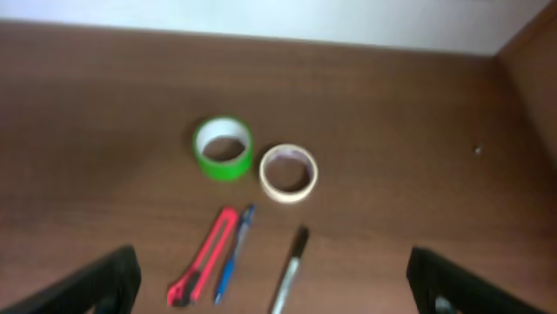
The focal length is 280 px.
How far in front of the end effector tip, along its axis, is the green tape at pixel 224,148 (cm)?
=> Around 37.2 centimetres forward.
Left or right of the claw is the green tape at pixel 224,148?
=> The green tape at pixel 224,148? left.
